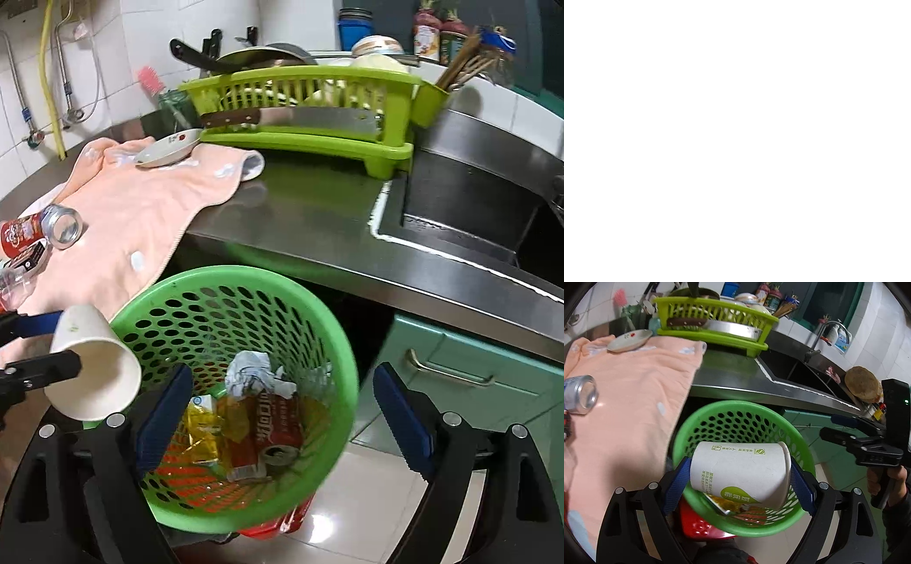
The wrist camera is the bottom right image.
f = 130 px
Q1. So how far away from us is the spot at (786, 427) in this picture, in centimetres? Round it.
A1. 30

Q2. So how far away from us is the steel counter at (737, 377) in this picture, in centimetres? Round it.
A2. 32

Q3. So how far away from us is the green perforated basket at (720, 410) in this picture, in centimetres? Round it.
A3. 28

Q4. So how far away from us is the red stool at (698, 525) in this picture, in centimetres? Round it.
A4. 29

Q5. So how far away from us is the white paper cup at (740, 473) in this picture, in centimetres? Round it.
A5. 10

